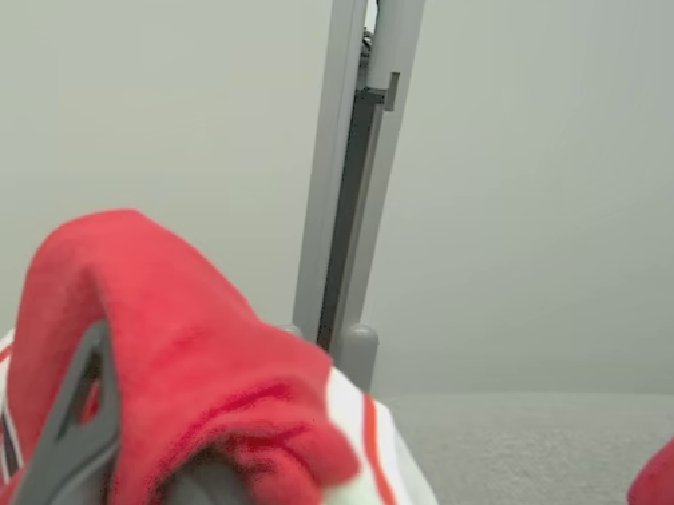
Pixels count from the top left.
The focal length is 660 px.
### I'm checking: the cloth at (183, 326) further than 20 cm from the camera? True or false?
False.

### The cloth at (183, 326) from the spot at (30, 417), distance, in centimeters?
About 4.3 cm.

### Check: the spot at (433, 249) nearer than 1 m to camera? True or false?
True.

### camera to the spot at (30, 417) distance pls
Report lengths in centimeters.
About 10.5 cm.

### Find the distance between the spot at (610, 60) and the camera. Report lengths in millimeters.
About 681 mm.

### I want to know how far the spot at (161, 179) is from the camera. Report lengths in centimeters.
About 61.5 cm.

